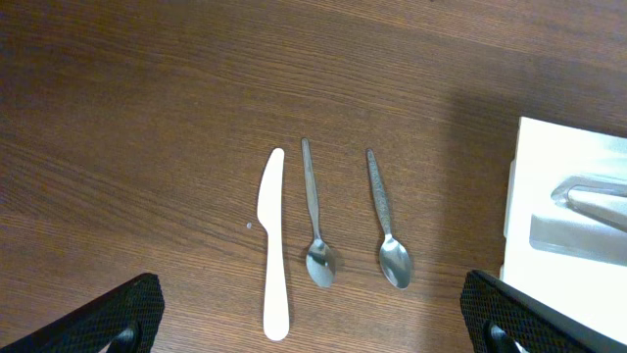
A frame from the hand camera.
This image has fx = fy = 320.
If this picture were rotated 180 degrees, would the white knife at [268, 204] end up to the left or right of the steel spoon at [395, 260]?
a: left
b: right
b
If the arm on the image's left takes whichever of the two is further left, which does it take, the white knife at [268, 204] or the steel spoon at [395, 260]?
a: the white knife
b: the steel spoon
a
